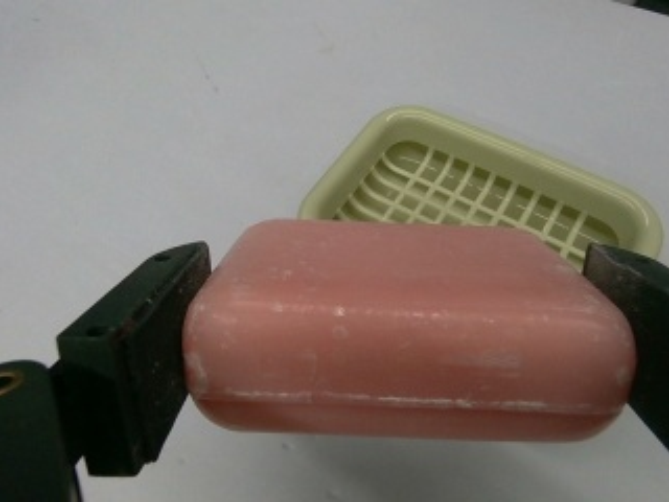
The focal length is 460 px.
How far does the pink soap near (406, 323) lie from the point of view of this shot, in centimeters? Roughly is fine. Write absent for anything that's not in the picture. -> About 7 cm
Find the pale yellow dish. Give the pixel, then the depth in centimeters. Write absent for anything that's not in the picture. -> (483, 189), 19 cm
